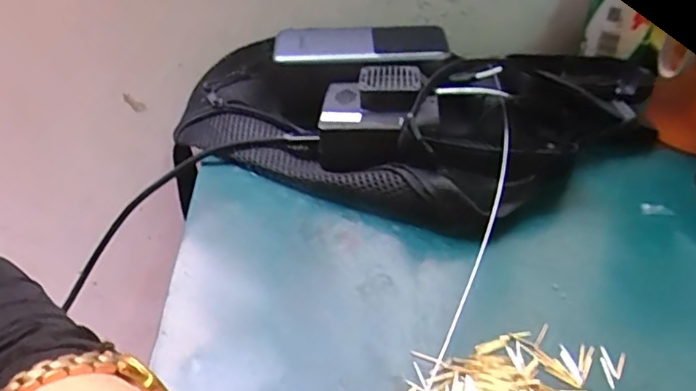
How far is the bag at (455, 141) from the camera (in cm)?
39.1
